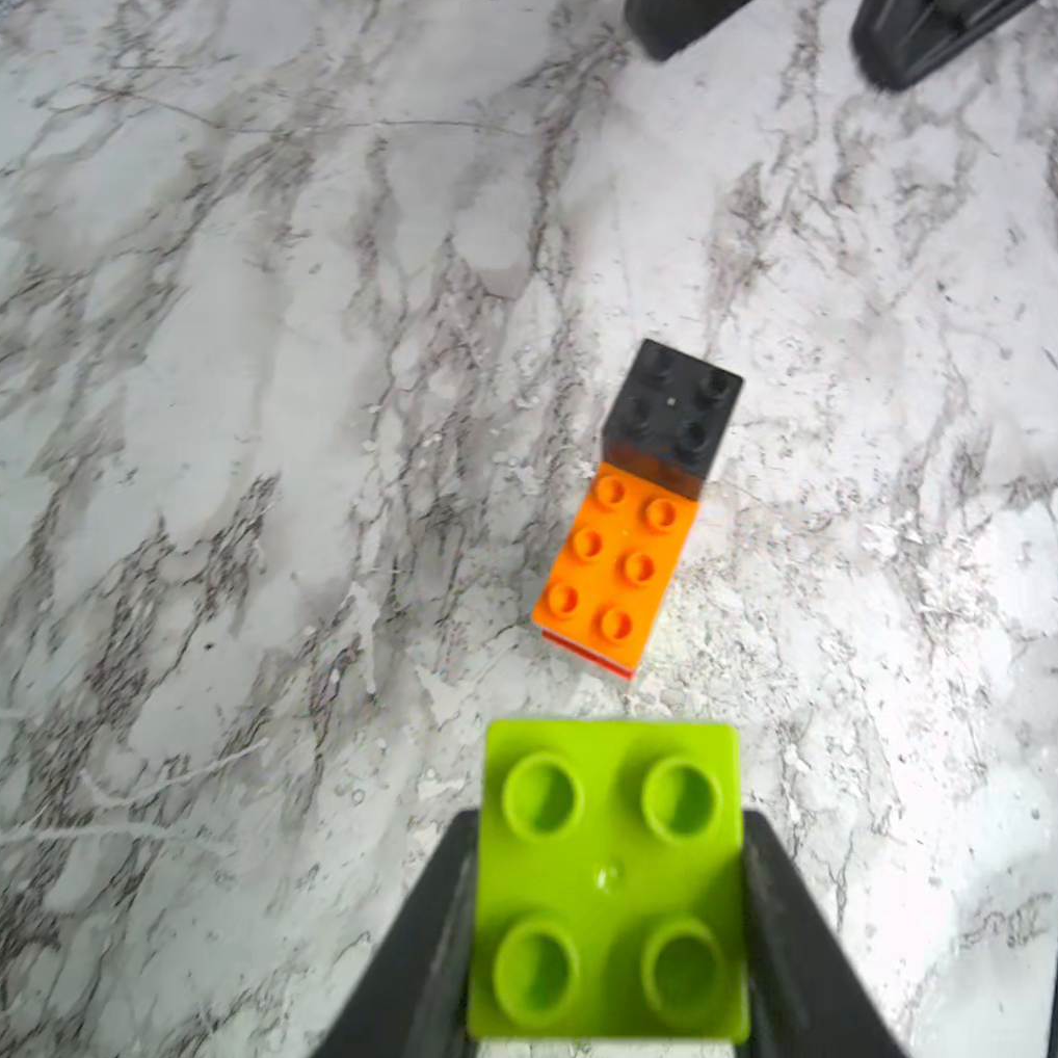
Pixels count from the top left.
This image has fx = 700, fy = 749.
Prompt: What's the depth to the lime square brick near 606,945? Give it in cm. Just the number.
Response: 7.7

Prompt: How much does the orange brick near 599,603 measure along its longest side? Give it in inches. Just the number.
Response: 1.9

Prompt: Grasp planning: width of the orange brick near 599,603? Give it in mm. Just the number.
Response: 30

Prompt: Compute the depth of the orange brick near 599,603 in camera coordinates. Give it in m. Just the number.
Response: 0.192

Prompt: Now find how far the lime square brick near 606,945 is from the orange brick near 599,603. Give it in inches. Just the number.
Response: 4.5

